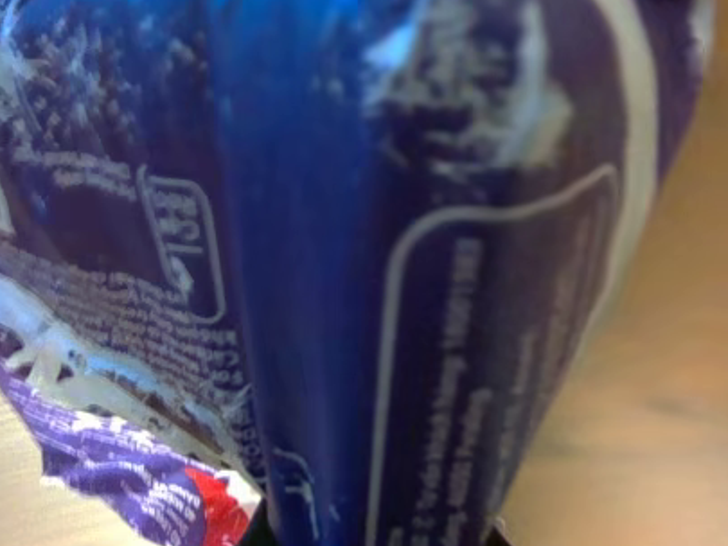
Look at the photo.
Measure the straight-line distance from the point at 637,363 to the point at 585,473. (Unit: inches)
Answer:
It comes to 3.2 in.
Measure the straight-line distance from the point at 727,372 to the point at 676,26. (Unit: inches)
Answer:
It comes to 9.4 in.
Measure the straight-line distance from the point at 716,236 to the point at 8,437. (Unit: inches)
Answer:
It comes to 14.5 in.
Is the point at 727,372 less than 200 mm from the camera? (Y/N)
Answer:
N
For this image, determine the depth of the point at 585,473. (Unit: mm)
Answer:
It's roughly 378 mm from the lens.
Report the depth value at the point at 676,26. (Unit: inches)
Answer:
Somewhere near 10.3 in.
